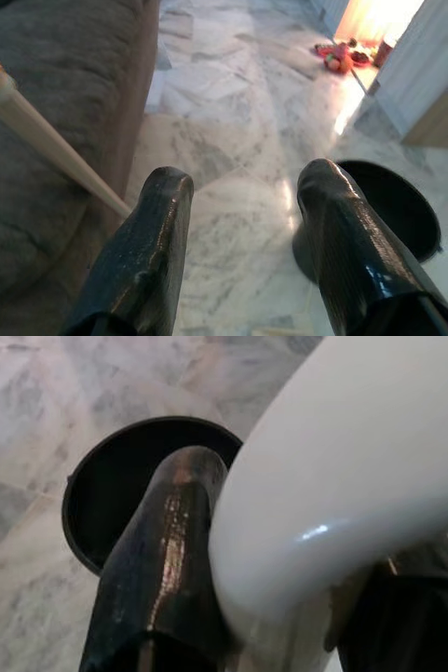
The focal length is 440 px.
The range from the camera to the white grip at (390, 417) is 62 millimetres.
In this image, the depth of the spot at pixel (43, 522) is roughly 959 millimetres.
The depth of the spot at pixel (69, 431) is 1096 millimetres.
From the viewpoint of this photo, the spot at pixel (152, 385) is 1152 millimetres away.
